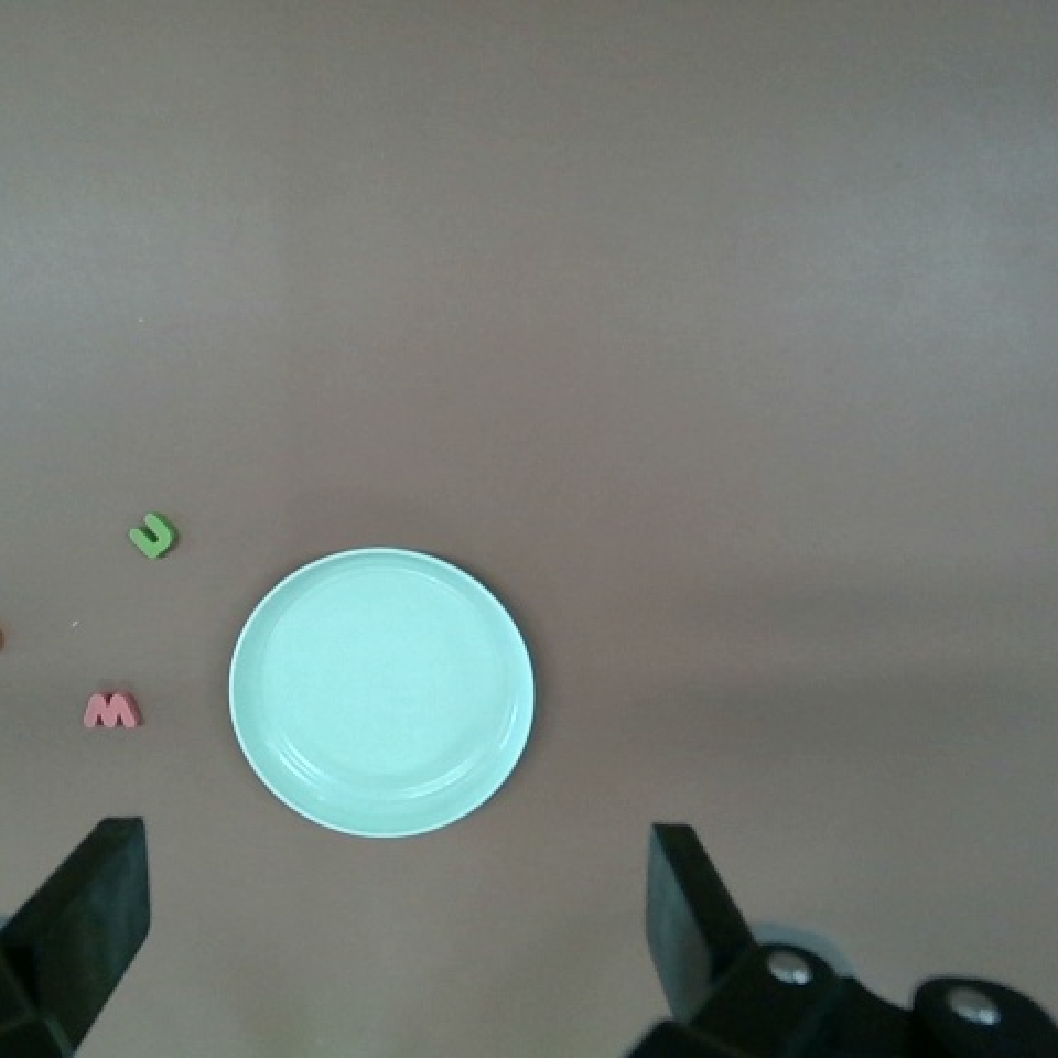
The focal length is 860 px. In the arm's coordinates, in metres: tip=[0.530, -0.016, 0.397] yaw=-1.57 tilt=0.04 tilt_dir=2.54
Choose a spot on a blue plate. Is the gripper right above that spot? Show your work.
Blue plate: at (380, 666)
Where the gripper would land: (452, 533)
Gap right in the picture ≈ -0.049 m
Gap up in the picture ≈ -0.089 m
Picture right, in the arm's axes = (cos(yaw), sin(yaw)) = (cos(-1.57), sin(-1.57)) = (0.001, -1.000)
Picture up, in the arm's axes = (-sin(yaw), cos(yaw)) = (1.000, 0.001)
Move = gap right × picture right + gap up × picture up = -0.049 × (0.001, -1.000) + (-0.089) × (1.000, 0.001) = (-0.089, 0.049) m
New position = tip + move = (0.530, -0.016) + (-0.089, 0.049) = (0.441, 0.033) m
Distance to move = √((-0.089)² + 0.049²) = 0.102 m
Lined up (within 0.02 m)? 0.102 ≥ 0.02, so no
